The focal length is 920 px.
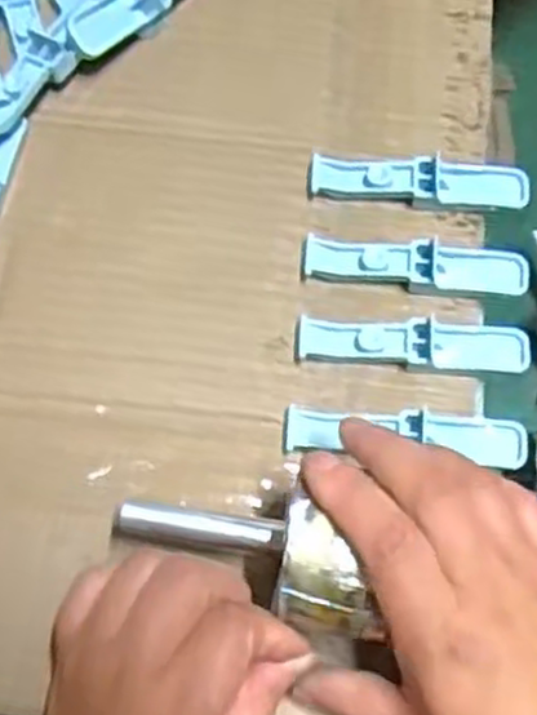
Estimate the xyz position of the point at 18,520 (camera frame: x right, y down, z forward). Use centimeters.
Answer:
(-10.4, 6.8, 37.5)

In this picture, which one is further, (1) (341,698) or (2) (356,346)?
(2) (356,346)

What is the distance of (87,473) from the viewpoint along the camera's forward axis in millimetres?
384

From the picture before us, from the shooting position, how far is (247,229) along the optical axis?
434mm

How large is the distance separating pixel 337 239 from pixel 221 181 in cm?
6.3

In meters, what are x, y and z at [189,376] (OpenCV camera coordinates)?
(-0.035, 0.009, 0.407)

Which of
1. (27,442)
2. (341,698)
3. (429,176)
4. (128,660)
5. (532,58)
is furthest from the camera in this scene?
(532,58)

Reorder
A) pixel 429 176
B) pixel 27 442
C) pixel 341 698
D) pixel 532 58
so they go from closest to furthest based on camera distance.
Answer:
pixel 341 698 < pixel 27 442 < pixel 429 176 < pixel 532 58

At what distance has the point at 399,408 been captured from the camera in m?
0.402

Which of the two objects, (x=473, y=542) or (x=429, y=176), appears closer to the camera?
(x=473, y=542)

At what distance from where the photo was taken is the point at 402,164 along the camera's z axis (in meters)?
0.440

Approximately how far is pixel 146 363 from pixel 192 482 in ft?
0.193

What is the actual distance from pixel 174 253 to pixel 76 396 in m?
0.082

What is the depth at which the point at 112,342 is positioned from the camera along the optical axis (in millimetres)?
412

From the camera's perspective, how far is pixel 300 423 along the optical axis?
1.291ft

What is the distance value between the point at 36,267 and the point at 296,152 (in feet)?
0.437

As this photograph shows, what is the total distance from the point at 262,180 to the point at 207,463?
14.0cm

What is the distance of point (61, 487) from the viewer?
381 mm

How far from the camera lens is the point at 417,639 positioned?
292 mm

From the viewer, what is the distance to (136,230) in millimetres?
433

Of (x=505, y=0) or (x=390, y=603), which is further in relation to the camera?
(x=505, y=0)

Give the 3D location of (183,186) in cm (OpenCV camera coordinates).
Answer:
(-4.0, -7.9, 44.4)

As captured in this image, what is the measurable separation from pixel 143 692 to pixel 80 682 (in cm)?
3.0
